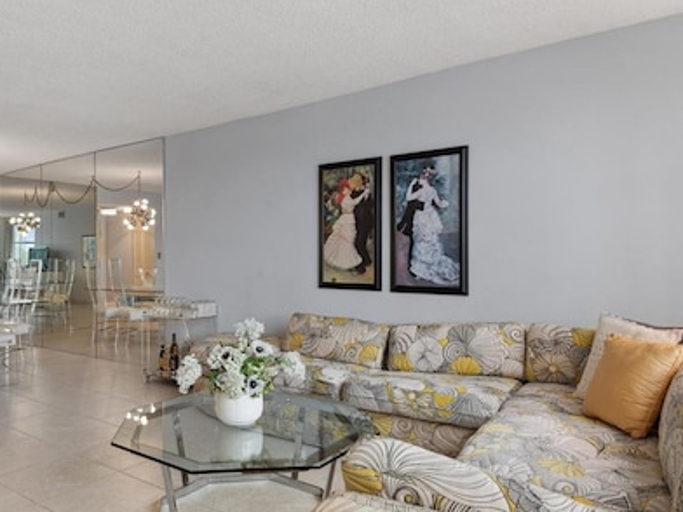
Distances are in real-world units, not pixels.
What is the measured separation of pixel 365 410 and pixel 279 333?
1.57 m

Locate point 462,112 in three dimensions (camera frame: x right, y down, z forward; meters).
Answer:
(0.82, -1.00, 3.91)

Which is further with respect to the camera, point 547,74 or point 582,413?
point 547,74

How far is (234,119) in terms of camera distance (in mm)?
5007

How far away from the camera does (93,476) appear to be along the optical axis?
284 cm

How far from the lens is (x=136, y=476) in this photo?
2870mm

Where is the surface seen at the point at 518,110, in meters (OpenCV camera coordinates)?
(1.14, -0.96, 3.74)

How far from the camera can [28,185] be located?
700 cm

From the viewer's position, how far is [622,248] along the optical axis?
3444mm

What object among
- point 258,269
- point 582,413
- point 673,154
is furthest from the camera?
point 258,269

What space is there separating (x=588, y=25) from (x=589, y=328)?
5.86 ft

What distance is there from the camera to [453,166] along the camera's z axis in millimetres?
3921

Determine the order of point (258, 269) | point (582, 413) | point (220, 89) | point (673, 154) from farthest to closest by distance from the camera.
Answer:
point (258, 269)
point (220, 89)
point (673, 154)
point (582, 413)

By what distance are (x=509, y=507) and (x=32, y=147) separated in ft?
20.9

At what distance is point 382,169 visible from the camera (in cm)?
421

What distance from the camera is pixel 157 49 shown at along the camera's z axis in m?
3.27

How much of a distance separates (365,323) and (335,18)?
2.15 metres

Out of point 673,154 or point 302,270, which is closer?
point 673,154

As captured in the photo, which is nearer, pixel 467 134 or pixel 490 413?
pixel 490 413

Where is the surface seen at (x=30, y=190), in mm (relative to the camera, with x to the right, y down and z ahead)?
(-4361, -919, 6975)

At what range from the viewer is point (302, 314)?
4.42 metres

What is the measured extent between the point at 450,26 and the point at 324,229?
72.3 inches

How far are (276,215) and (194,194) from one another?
43.8 inches
